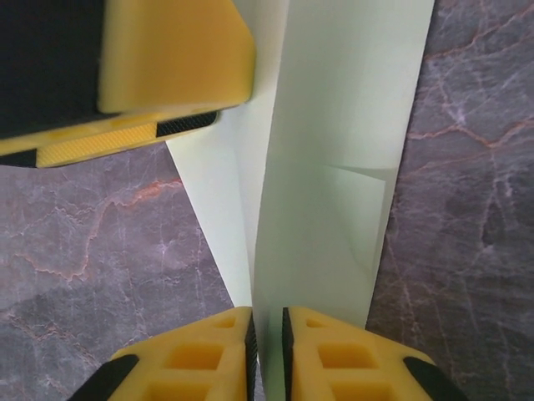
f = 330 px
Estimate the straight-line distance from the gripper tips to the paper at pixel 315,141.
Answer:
0.053 meters
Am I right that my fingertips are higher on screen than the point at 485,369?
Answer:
yes
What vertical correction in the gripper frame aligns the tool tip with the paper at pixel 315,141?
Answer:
0.046 meters up
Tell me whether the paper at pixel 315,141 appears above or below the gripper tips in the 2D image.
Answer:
above
